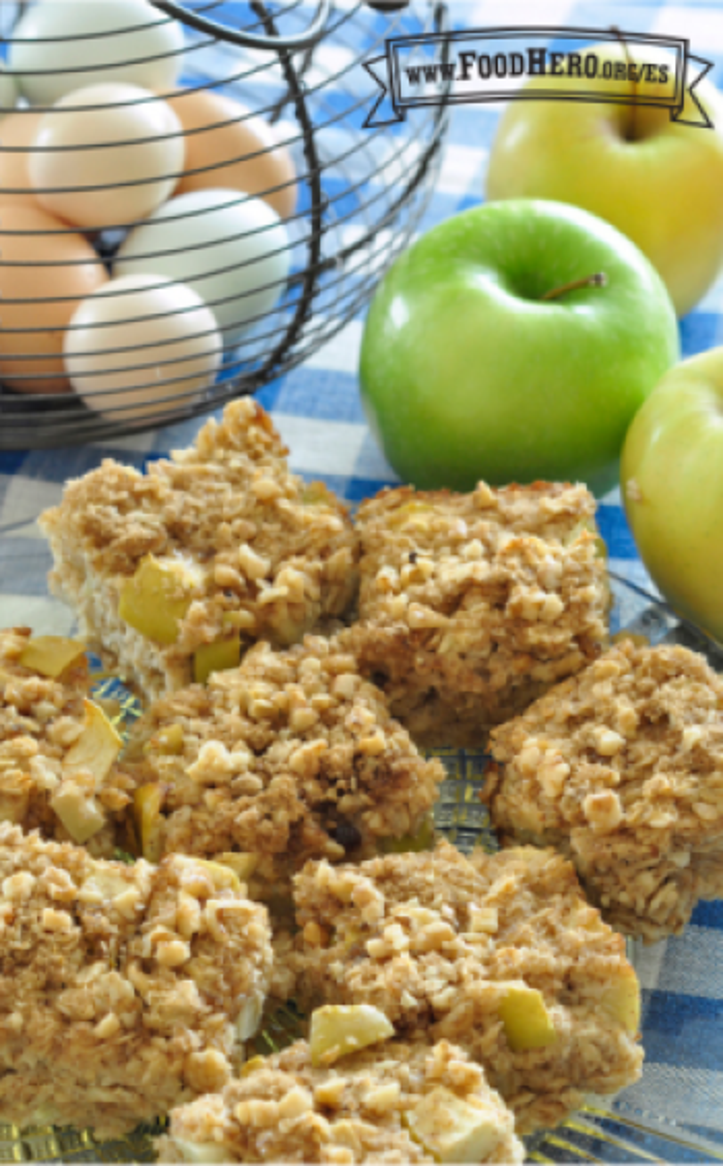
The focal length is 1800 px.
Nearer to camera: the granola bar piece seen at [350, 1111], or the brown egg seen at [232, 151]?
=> The granola bar piece.
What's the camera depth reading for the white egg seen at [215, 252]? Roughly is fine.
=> 50 cm.
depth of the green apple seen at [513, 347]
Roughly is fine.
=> 46 cm.
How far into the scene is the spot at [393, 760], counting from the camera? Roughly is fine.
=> 38 cm.
